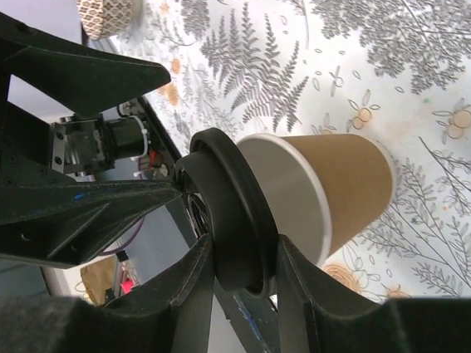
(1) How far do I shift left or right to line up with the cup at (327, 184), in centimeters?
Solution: 4 cm to the right
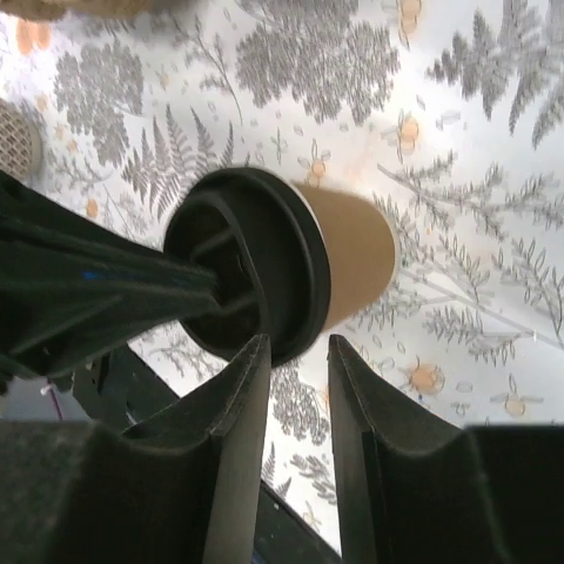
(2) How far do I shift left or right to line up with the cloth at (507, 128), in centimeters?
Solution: 10 cm to the right
